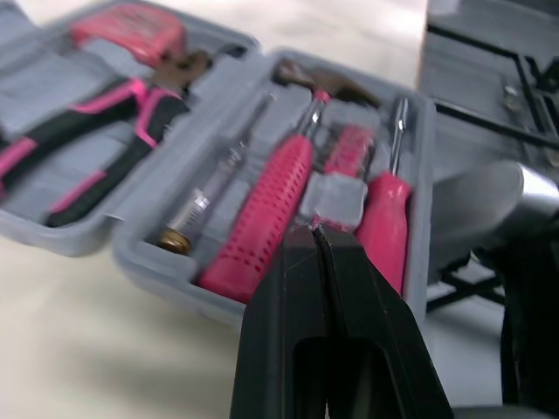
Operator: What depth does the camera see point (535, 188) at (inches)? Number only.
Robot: 11.5
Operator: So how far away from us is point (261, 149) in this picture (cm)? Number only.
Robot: 18.7
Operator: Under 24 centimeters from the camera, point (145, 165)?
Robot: yes
